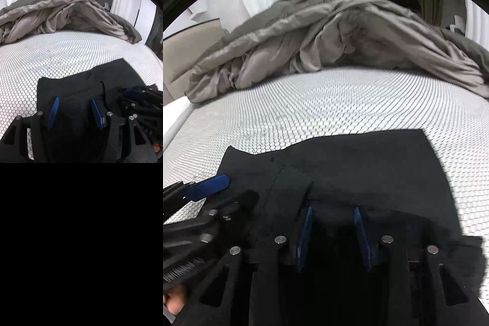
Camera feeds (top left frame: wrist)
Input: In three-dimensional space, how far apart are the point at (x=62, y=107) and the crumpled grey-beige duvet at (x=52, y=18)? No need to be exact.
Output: 21 in
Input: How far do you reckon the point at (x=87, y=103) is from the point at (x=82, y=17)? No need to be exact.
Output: 22 in
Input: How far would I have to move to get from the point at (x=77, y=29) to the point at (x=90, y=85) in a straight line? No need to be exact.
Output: 21 in
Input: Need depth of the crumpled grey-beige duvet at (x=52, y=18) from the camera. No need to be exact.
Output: 14 in
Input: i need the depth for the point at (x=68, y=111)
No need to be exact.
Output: 5 in
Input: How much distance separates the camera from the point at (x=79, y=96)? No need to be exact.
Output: 5 in
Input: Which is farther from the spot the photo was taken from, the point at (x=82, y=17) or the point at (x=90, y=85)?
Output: The point at (x=82, y=17)
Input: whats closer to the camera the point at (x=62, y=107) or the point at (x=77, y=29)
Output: The point at (x=62, y=107)
